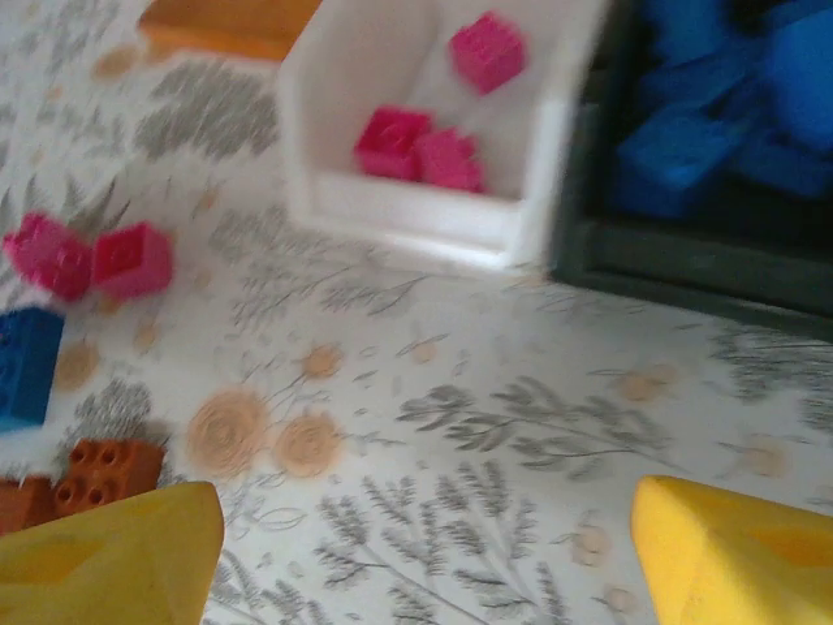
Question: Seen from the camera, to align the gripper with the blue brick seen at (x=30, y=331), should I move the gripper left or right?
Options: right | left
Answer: left

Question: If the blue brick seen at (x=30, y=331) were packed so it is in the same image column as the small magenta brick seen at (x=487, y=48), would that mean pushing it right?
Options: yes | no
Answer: yes

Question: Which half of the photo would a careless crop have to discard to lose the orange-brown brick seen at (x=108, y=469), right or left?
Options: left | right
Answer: left

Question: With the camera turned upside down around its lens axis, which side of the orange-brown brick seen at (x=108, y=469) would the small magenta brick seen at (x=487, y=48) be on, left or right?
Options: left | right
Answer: left

